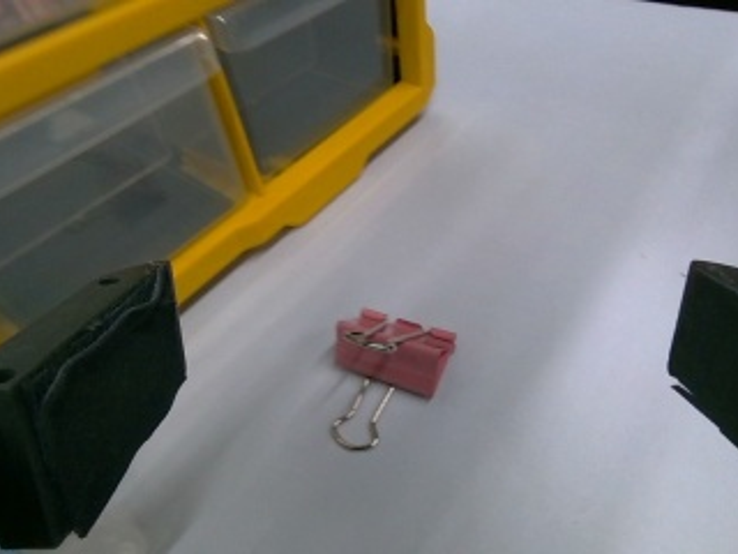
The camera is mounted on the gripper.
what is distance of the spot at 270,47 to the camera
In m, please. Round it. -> 0.22m
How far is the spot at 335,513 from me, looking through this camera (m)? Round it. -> 0.17m
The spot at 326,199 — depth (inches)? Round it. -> 10in
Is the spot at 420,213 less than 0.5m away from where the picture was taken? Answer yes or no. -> yes
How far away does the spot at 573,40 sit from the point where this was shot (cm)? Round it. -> 36cm
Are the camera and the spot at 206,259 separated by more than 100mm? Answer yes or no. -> yes
